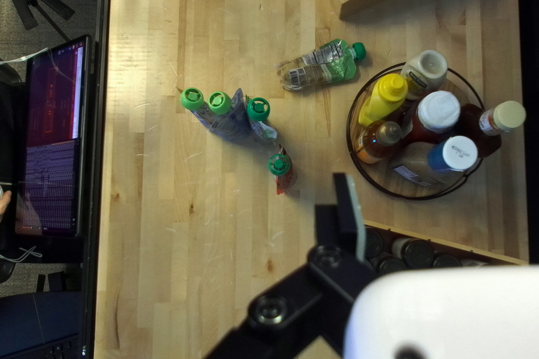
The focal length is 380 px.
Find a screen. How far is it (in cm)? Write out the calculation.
Pixel: (51, 138)
Edge pixels: (46, 233), (54, 49)
Size in pixels = √((54 − 46)² + (233 − 49)²) = 184 px
True size ≈ 35.4 cm
Depth = focal length × true size ÷ size in pixels = 380 × 35.4 ÷ 184 = 73.1 cm
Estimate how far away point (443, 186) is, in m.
0.662
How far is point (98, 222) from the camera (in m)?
0.676
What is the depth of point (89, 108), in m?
0.677
